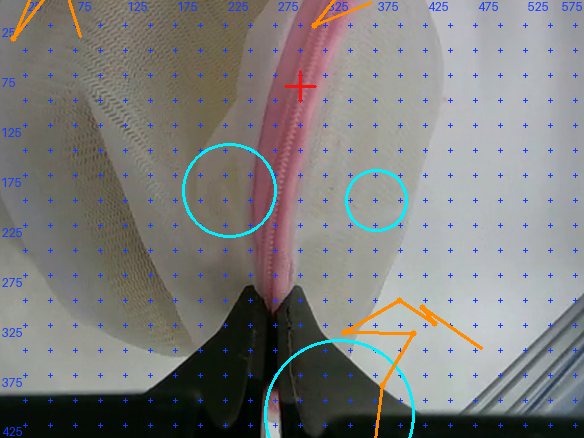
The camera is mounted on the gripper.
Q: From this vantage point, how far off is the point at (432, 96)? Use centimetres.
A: 18.1
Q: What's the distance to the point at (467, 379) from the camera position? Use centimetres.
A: 41.7
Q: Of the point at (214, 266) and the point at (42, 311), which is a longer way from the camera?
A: point at (42, 311)
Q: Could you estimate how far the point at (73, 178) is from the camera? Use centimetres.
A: 14.5
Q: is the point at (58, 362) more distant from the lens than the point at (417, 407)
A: Yes.
